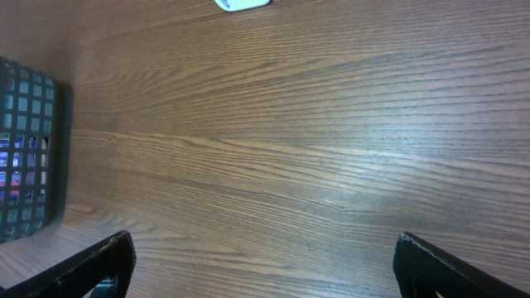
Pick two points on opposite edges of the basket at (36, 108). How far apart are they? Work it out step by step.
True size ≈ 33.3 cm
Opposite edges: (36, 70), (36, 232)
Apparent size = 232 - 70 = 162 px
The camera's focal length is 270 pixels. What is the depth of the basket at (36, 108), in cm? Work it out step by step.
Distance = focal length × true size / apparent size = 270 × 33.3 / 162 = 55.5 cm
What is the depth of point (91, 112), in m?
0.586
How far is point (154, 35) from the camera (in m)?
0.517
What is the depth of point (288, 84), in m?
0.382
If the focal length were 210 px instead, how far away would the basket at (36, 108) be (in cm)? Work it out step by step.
Distance = focal length × true size / apparent size = 210 × 33.3 / 162 = 43.2 cm
